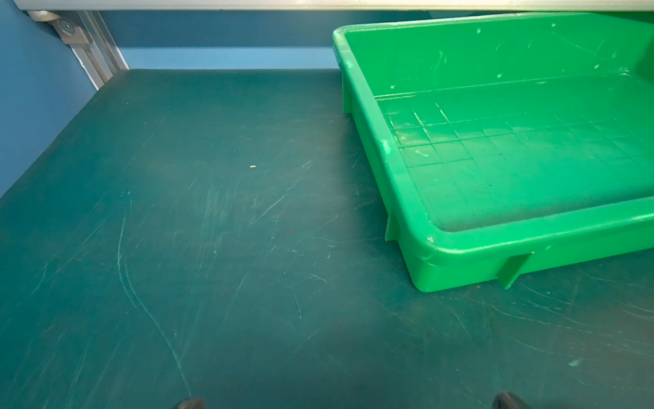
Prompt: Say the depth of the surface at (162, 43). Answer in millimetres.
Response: 379 millimetres.

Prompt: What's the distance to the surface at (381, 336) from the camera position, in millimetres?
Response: 155 millimetres or so.

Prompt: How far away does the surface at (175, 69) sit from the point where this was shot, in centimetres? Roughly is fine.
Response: Somewhere near 38 centimetres.

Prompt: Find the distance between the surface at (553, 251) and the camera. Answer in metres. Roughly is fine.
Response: It's roughly 0.15 metres from the lens.

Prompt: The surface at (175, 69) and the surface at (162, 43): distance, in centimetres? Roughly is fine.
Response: The distance is about 3 centimetres.

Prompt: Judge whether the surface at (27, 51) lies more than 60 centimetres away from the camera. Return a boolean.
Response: false

